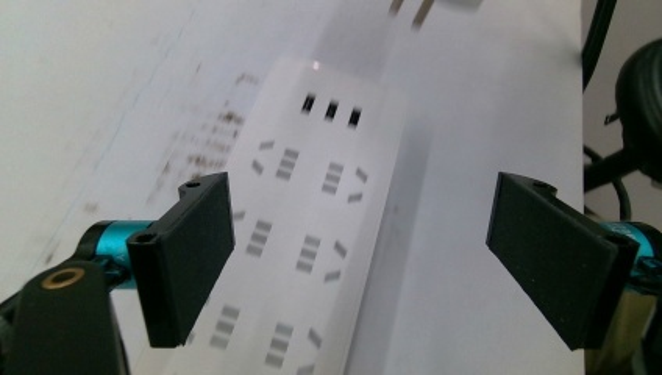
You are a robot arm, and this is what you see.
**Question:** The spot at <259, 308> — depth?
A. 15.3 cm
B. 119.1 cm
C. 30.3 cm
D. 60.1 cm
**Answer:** A. 15.3 cm

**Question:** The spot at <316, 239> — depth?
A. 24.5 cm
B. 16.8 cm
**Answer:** B. 16.8 cm

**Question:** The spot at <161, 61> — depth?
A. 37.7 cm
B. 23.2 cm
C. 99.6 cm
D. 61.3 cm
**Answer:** B. 23.2 cm

